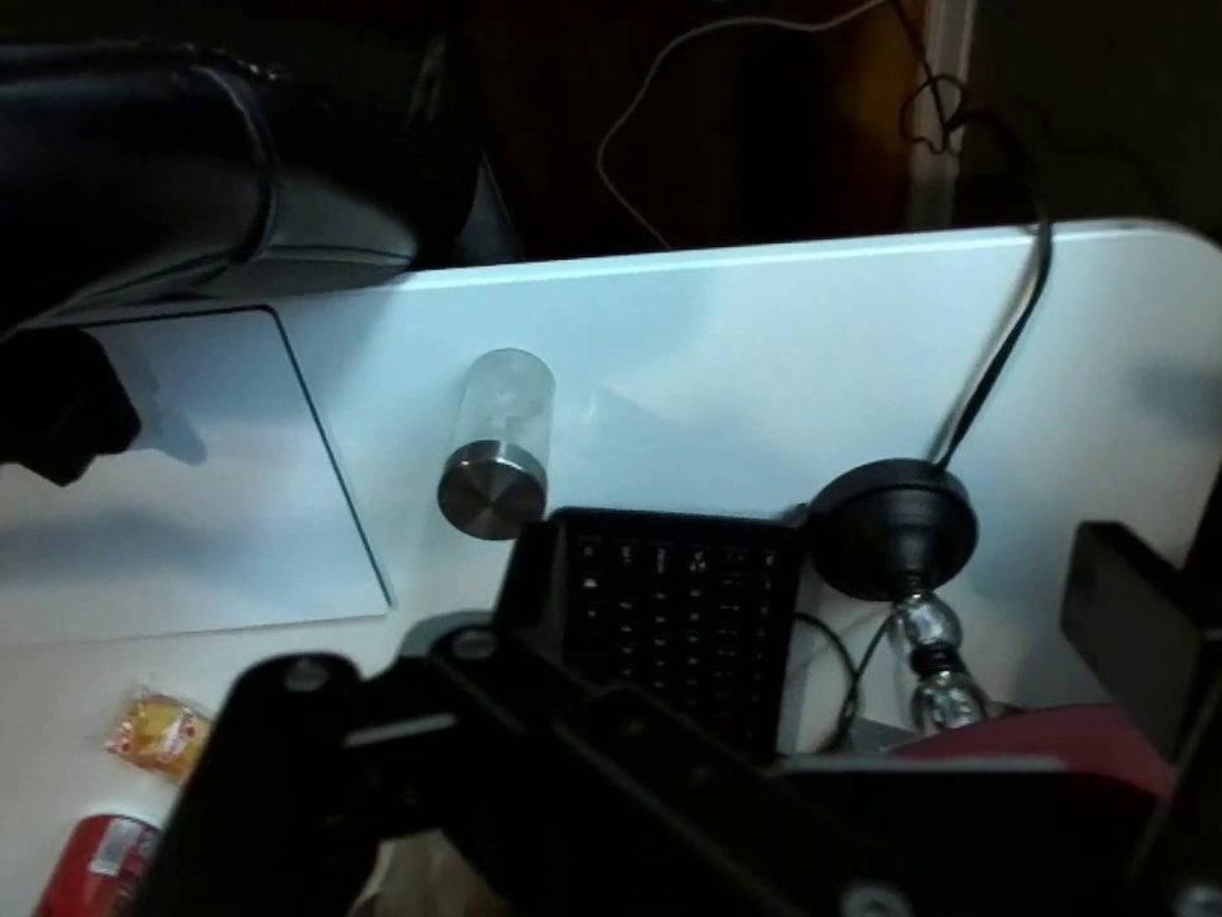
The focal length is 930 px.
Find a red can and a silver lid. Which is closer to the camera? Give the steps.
Red can: at (105, 857), depth ≈ 59.3 cm
Silver lid: at (495, 485), depth ≈ 37.6 cm
Compare the depths: 37.6 < 59.3
Closer: silver lid
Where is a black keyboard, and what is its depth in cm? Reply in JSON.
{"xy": [676, 581], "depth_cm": 50.1}
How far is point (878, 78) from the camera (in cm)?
99.3
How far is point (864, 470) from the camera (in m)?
0.475
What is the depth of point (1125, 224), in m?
0.385
